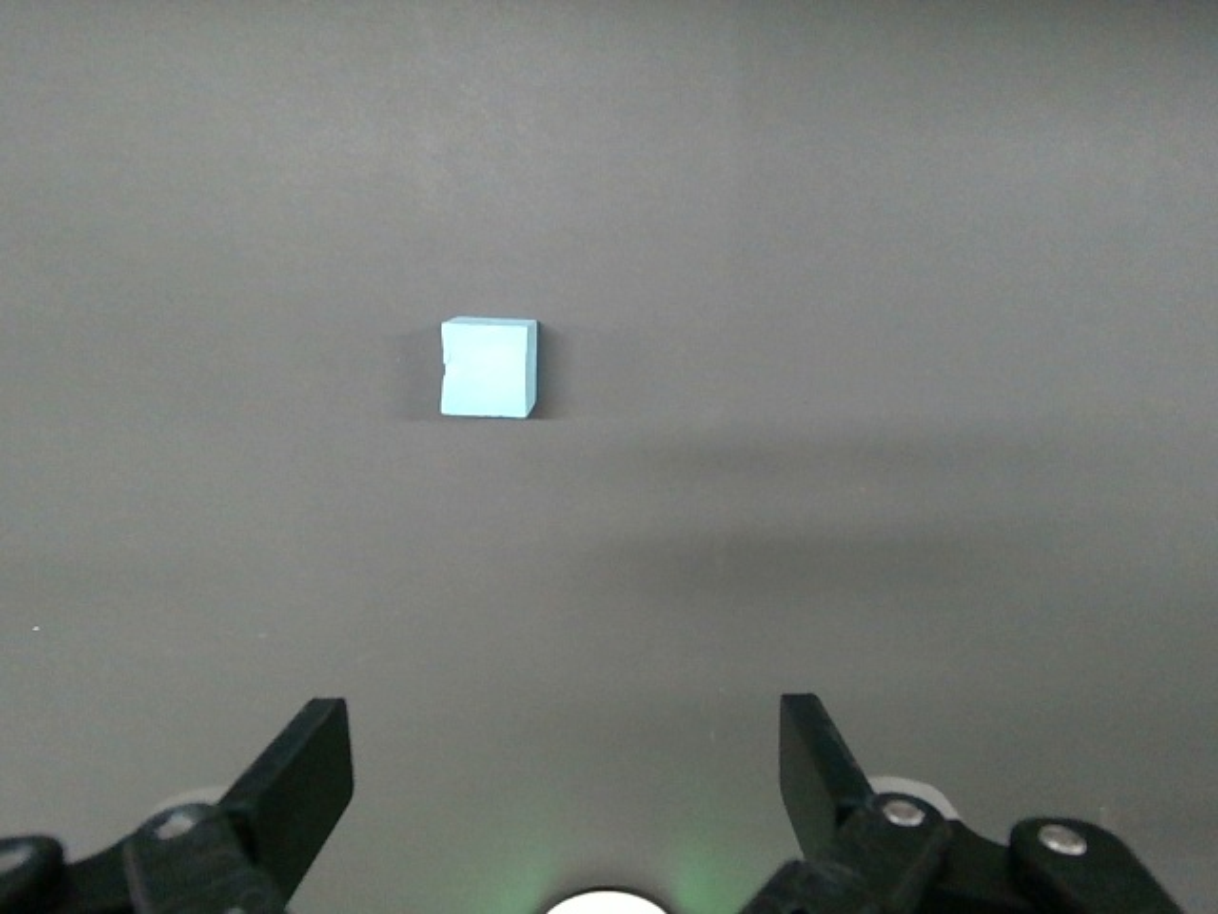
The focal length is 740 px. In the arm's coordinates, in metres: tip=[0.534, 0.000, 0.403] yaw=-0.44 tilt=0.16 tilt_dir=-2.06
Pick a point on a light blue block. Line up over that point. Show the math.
Light blue block: pixel (488, 351)
Spot straight below the gripper: (604, 418)
Offset right in the picture: about -0.074 m
Offset up in the picture: about 0.057 m
Picture right, in the arm's axes = (cos(yaw), sin(yaw)) = (cos(-0.44), sin(-0.44)) = (0.905, -0.426)
Picture up, in the arm's axes = (-sin(yaw), cos(yaw)) = (0.426, 0.905)
Move = offset right * picture right + offset up * picture up = -0.074 * (0.905, -0.426) + 0.057 * (0.426, 0.905) = (-0.043, 0.083) m
New position = tip + move = (0.534, 0.000) + (-0.043, 0.083) = (0.491, 0.083) m
Distance to move = sqrt((-0.043)^2 + 0.083^2) = 0.093 m
Already lined up (within 0.02 m)? 0.093 >= 0.02, so no
